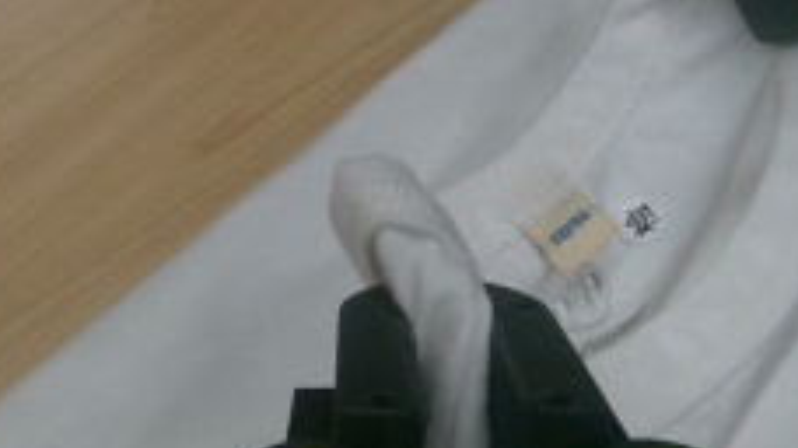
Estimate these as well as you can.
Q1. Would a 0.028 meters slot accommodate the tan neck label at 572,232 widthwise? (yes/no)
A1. yes

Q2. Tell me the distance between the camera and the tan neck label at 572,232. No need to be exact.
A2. Depth: 0.16 meters.

